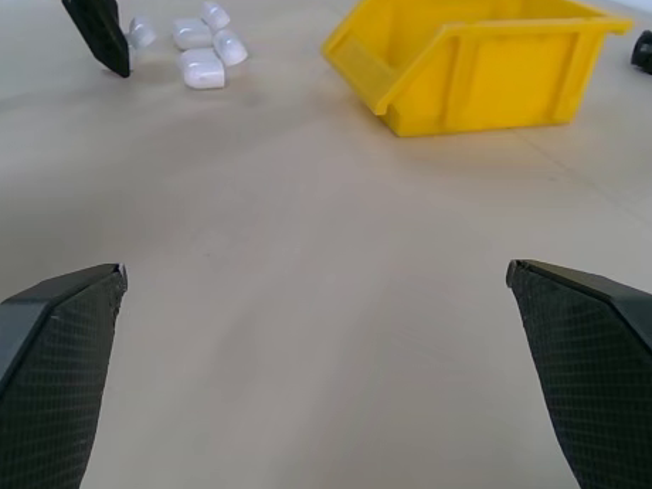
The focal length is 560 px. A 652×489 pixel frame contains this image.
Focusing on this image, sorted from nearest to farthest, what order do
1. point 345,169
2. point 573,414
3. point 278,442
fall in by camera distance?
point 573,414
point 278,442
point 345,169

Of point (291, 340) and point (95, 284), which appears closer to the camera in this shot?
point (95, 284)

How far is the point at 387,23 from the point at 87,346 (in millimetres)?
433

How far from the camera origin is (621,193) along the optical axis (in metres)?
0.365

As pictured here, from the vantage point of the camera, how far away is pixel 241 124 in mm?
401

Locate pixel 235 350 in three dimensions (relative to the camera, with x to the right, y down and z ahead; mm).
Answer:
(-37, 43, 227)

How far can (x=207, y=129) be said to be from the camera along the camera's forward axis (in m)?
0.390

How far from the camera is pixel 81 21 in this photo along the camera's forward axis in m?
0.403

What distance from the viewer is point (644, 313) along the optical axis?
7.4cm

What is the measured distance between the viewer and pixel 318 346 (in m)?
0.233

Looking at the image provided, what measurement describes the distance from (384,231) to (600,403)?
0.232 metres

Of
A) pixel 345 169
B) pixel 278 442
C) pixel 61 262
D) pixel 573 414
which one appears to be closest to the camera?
pixel 573 414

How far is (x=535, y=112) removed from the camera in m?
0.419

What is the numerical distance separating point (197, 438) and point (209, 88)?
12.48 inches

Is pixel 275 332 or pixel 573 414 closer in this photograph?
pixel 573 414

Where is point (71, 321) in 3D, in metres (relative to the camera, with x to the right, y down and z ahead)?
(-0.035, 0.011, 0.075)

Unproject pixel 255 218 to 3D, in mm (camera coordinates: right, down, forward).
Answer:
(-38, -14, 305)

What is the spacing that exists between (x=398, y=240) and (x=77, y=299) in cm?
23.3

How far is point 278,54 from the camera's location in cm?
52.5

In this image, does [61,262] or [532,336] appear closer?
[532,336]

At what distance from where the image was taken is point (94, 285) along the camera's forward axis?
3.39 inches
